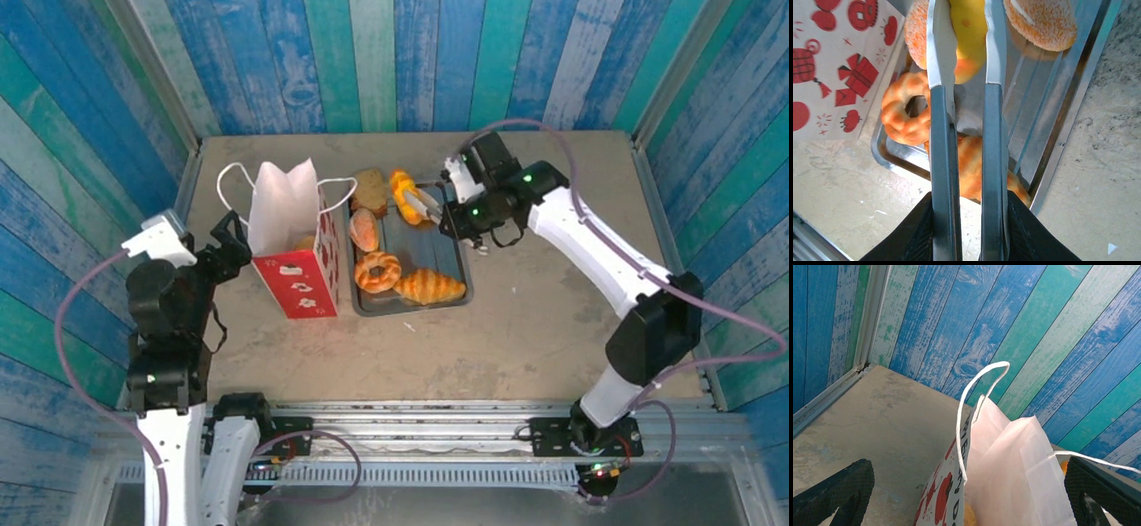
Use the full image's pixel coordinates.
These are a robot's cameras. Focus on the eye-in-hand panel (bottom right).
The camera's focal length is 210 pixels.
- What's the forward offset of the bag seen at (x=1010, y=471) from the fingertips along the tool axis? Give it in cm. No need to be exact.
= 17
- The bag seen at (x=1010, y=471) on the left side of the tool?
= No.
